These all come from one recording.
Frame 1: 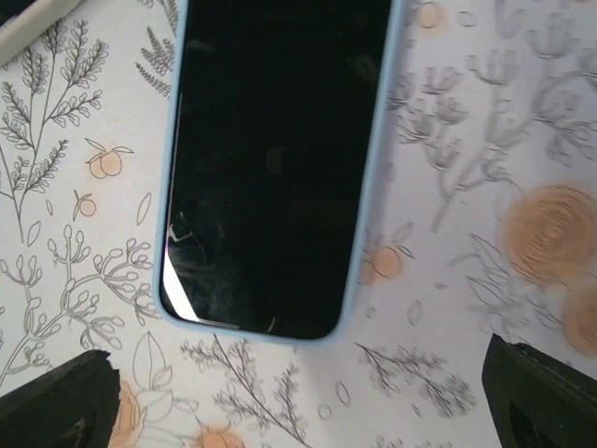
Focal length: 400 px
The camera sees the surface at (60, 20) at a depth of 15.2 cm.
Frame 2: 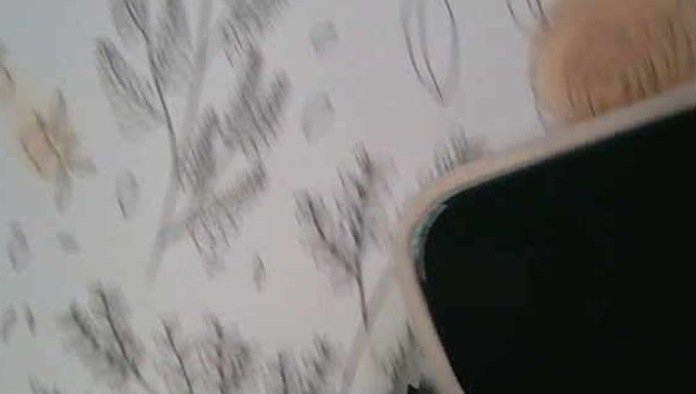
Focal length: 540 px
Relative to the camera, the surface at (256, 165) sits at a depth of 9.7 cm.
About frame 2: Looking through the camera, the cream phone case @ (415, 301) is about 9.3 cm away.
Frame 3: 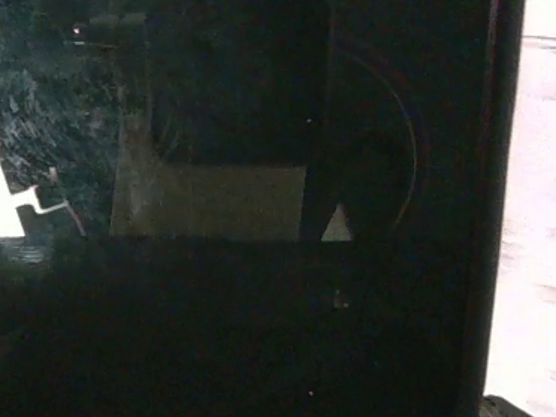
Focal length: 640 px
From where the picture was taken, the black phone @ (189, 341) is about 8.4 cm away.
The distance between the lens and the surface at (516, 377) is 14.2 cm.
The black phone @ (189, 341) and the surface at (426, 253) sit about 3.3 cm from each other.
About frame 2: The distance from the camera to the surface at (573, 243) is 8.5 cm.
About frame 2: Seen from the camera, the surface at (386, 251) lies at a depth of 9.4 cm.
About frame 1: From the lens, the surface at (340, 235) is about 15.0 cm away.
